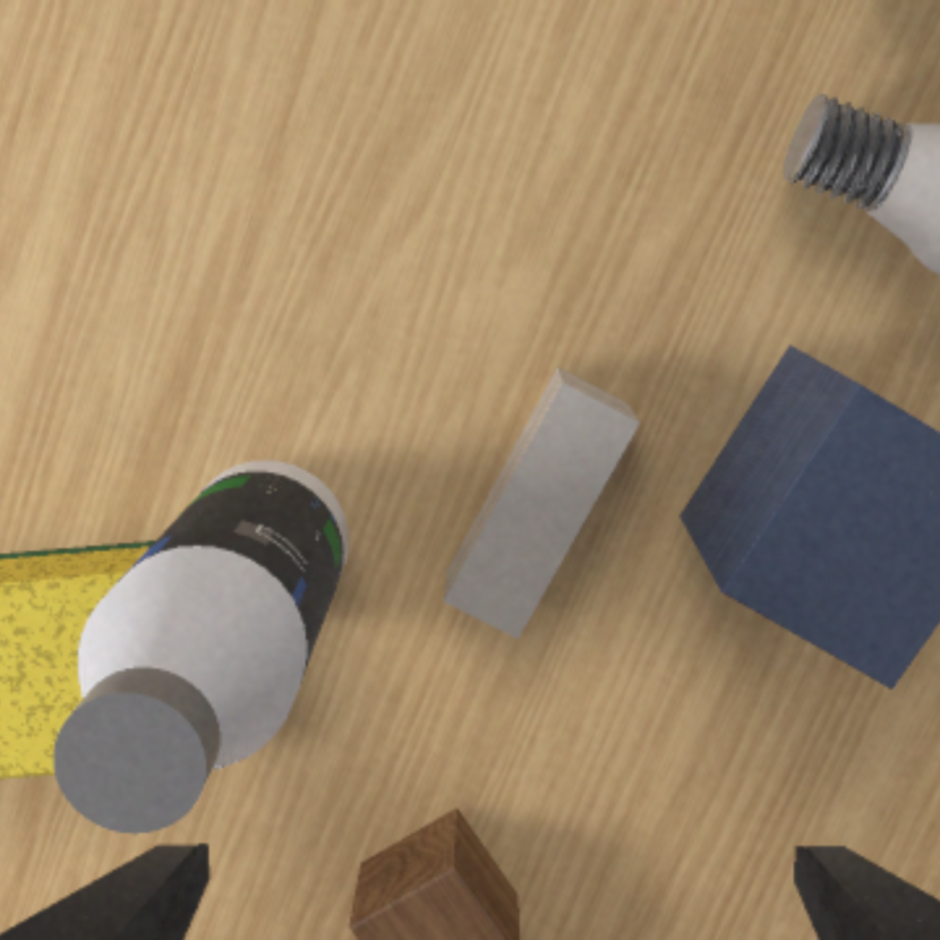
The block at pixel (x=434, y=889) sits 252 millimetres from the gripper's fingertips.
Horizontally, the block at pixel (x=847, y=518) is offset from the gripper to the right.
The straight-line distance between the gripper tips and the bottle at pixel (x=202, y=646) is 138 millimetres.
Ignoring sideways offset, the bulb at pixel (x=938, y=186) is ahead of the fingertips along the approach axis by 212 millimetres.
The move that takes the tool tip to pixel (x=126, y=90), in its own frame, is 110 millimetres left, 104 millimetres up and 249 millimetres forward.
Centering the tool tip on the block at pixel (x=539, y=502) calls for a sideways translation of 11 millimetres right.
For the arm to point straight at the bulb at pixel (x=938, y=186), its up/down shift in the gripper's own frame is 76 millimetres up.
